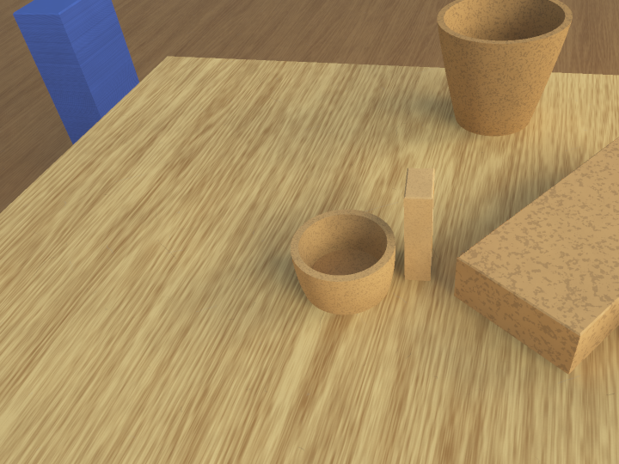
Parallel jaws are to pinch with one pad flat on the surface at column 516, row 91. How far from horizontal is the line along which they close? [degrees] 12
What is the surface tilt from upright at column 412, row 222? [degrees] 0
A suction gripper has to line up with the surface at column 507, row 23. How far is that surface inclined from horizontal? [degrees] 79
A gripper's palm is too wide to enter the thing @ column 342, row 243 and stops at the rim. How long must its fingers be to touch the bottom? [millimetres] 28
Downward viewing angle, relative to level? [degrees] 41
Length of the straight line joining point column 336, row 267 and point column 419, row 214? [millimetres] 72
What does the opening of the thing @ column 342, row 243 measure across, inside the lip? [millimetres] 53
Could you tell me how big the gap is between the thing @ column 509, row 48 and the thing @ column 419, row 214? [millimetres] 125
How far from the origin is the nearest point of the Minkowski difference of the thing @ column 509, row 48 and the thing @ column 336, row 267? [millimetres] 147
